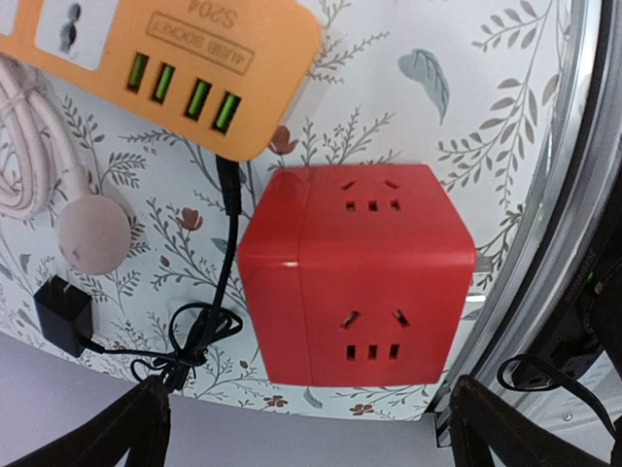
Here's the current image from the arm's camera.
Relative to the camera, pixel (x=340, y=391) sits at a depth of 8.1 inches.
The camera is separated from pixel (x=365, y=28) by 3.8 inches.
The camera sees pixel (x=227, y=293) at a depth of 6.5 inches.
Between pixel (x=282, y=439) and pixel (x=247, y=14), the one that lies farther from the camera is pixel (x=282, y=439).
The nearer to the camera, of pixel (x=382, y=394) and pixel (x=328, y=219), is pixel (x=328, y=219).
